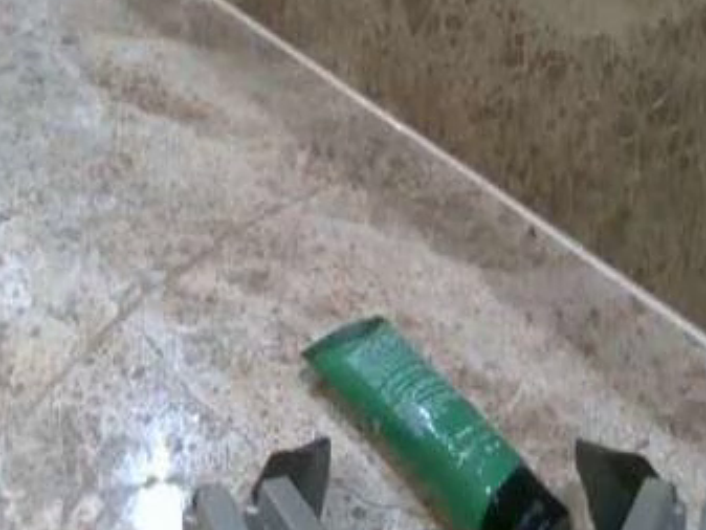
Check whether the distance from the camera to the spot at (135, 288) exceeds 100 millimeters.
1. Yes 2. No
1
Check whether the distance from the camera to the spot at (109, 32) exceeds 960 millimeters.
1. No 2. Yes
1
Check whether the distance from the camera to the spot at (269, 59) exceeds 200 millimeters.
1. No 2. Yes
2
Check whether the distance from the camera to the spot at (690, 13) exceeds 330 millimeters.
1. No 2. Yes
1
